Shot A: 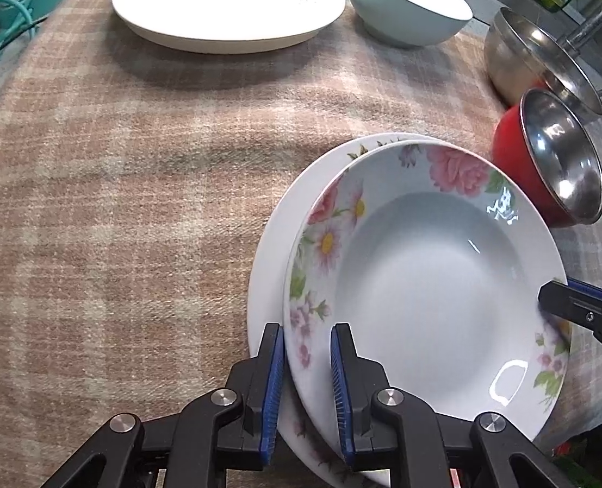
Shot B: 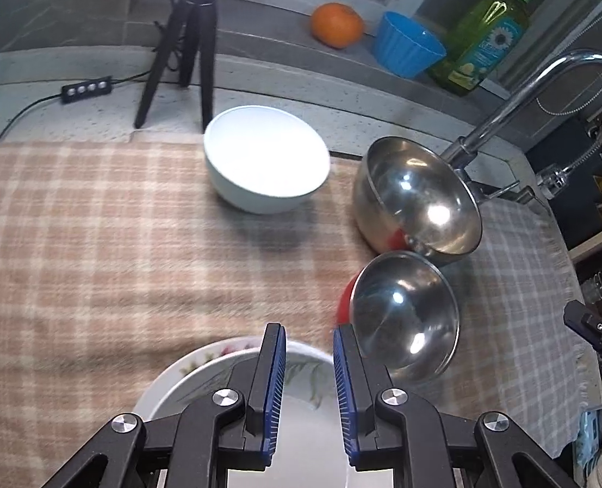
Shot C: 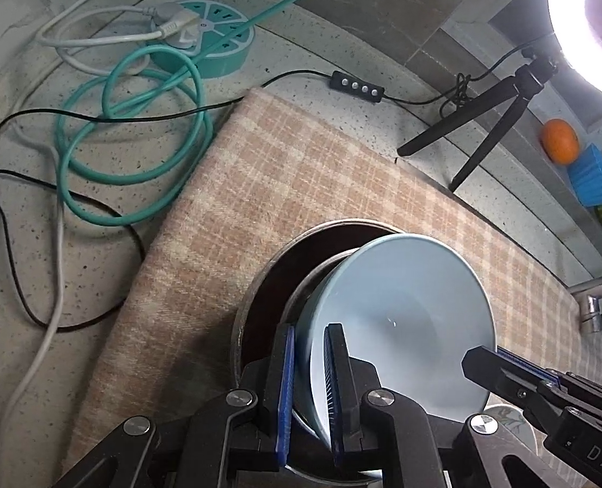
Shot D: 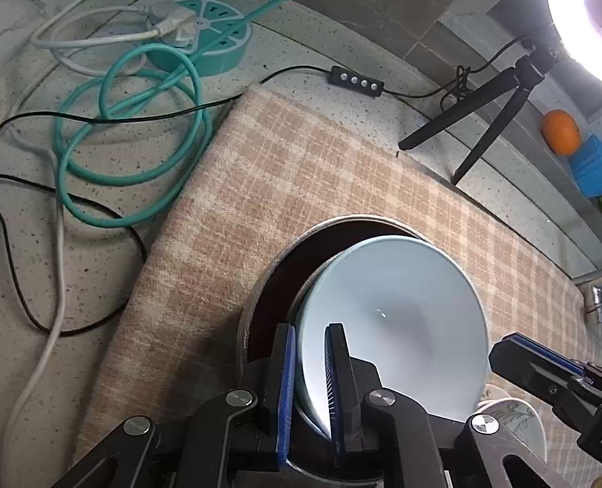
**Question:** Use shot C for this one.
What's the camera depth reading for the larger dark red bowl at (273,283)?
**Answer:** Around 6.1 inches

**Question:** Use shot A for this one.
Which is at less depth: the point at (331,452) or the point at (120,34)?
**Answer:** The point at (331,452)

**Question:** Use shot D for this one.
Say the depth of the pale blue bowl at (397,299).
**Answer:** Around 6.6 inches

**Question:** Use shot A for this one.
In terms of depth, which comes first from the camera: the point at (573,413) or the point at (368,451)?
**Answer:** The point at (368,451)

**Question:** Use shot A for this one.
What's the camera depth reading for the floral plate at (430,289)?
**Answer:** Around 6.7 inches

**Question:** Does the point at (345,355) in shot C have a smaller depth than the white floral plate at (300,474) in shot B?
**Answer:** Yes

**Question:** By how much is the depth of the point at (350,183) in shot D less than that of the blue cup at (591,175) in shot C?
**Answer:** 4.2 inches

